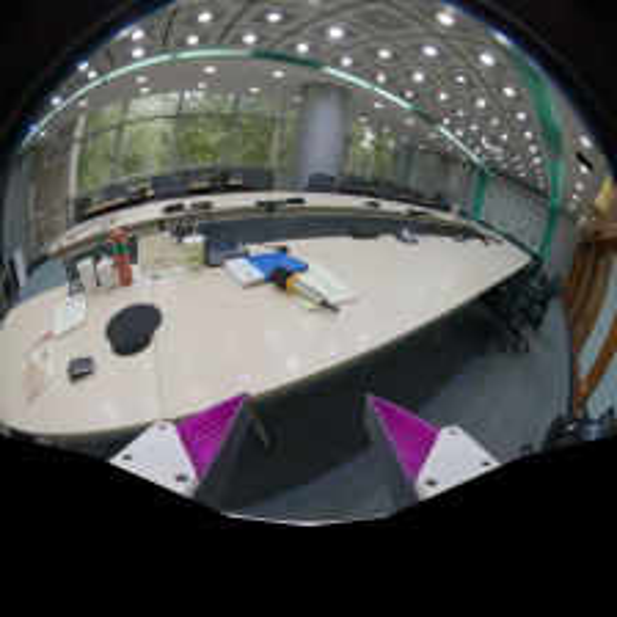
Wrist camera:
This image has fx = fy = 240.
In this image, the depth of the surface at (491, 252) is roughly 238 centimetres.
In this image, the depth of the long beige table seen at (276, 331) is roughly 67 centimetres.
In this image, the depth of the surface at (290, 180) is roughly 439 centimetres.
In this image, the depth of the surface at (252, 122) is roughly 438 centimetres.
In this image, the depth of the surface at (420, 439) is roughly 10 centimetres.
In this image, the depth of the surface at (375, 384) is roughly 151 centimetres.
